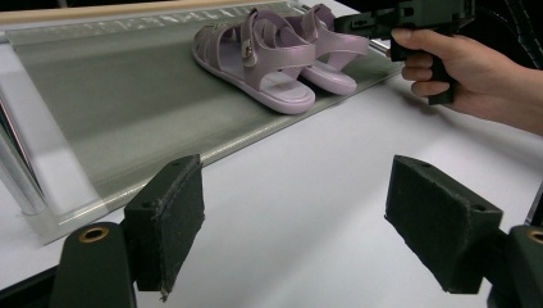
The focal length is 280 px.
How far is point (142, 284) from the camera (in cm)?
7.2
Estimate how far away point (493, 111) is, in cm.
29.1
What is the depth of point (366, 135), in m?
0.281
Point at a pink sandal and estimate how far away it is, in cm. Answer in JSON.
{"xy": [259, 67], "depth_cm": 24.9}
